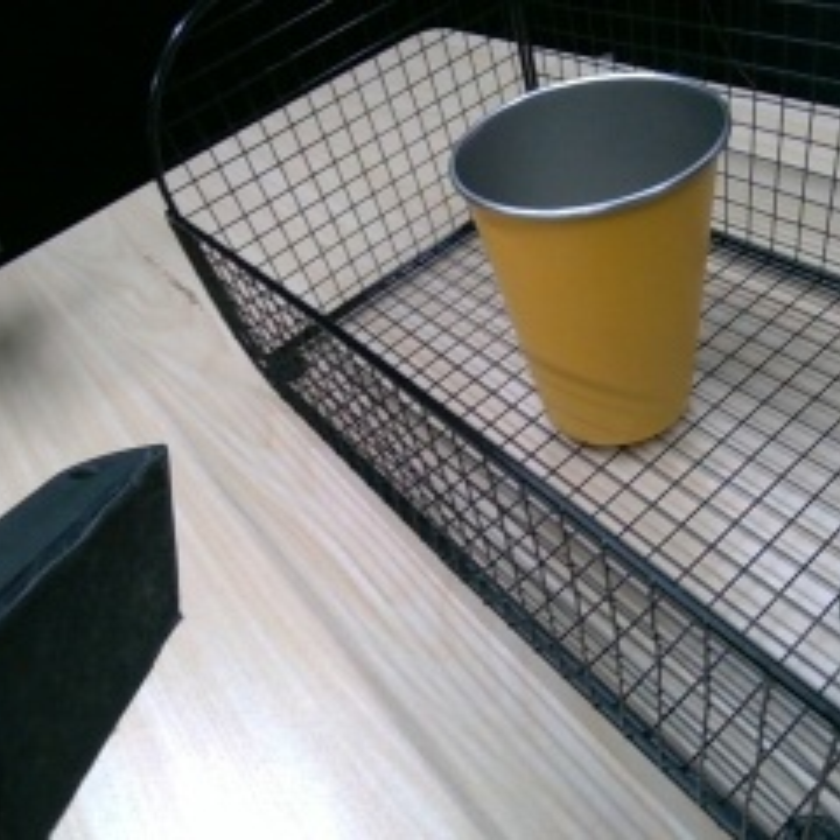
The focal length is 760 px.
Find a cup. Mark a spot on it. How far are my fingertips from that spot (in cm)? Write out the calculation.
Where the fingertips would meet: pixel (493, 464), depth ≈ 11.2 cm
Cup: pixel (603, 264), depth ≈ 22.2 cm
Ahead = object depth - fingertip depth = 22.2 - 11.2 = 11.0 cm
Right of the fingertips ≈ 4.1 cm
Down from the fingertips ≈ -5.2 cm
Distance = √(ahead² + right² + down²) = √(11.0² + 4.1² + (-5.2)²) = 12.8 cm
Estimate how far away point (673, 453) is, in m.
0.293
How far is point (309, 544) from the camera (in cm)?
31.0
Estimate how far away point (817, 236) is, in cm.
35.5
